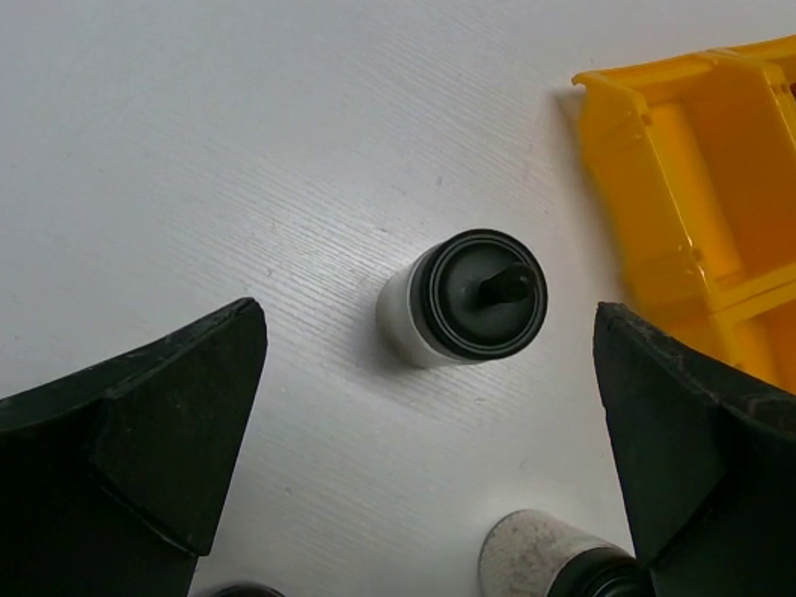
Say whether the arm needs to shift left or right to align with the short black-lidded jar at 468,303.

right

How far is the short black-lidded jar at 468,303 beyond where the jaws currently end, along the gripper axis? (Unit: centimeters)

6.7

